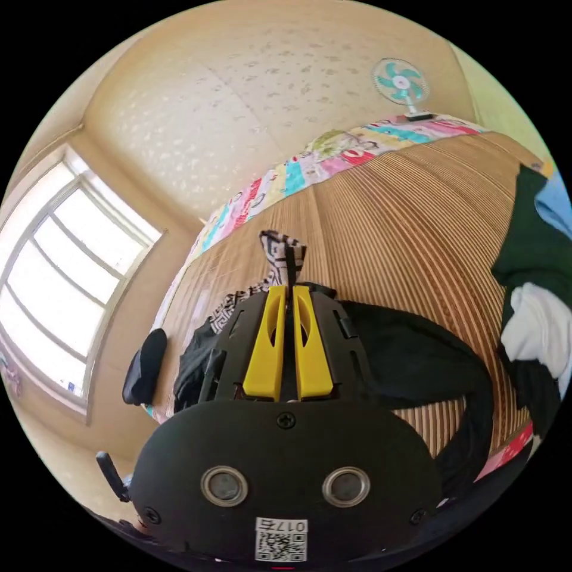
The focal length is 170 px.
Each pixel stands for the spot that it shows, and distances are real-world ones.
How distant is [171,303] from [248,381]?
3.342 ft

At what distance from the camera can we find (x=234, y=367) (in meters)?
0.065

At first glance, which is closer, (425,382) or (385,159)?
(425,382)

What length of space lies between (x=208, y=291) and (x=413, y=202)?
2.287 feet

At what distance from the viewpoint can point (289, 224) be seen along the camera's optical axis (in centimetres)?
51.2

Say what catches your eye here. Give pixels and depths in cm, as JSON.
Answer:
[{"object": "mat", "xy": [417, 226], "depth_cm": 25.1}]

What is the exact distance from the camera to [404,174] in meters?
0.343

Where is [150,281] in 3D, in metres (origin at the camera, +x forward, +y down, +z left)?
(1.243, -0.099, 1.266)

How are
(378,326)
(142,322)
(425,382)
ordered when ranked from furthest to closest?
(142,322)
(378,326)
(425,382)

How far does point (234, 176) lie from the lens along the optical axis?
122.7 cm

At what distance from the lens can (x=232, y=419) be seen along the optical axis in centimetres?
4.3

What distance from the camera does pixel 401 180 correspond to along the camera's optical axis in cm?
34.0

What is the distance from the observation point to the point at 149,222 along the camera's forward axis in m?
1.306

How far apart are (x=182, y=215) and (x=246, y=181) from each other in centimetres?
85.1

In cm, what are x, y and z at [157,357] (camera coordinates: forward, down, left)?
(54.3, 27.0, 54.0)

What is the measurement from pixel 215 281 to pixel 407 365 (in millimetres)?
617

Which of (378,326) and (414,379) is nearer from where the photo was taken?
(414,379)

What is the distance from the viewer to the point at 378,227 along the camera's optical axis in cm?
30.7
